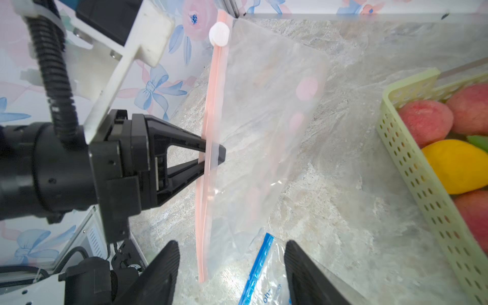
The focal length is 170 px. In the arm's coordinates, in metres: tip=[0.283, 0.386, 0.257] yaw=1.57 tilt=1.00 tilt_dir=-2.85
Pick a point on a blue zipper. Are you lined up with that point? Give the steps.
Blue zipper: pixel (261, 256)
Where the gripper would land if lowered straight down: (293, 248)
Offset right in the picture ≈ -0.056 m
Offset up in the picture ≈ -0.013 m
Picture right, in the arm's axes = (cos(yaw), sin(yaw)) = (cos(1.57), sin(1.57)) = (0.001, 1.000)
Picture up, in the arm's axes = (-sin(yaw), cos(yaw)) = (-1.000, 0.001)
Move = offset right × picture right + offset up × picture up = -0.056 × (0.001, 1.000) + (-0.013) × (-1.000, 0.001) = (0.013, -0.056) m
Goal = tip + move = (0.283, 0.386) + (0.013, -0.056) = (0.296, 0.330) m
Distance to move = √(0.013² + (-0.056)²) = 0.057 m
Lined up (within 0.02 m)? 0.057 ≥ 0.02, so no
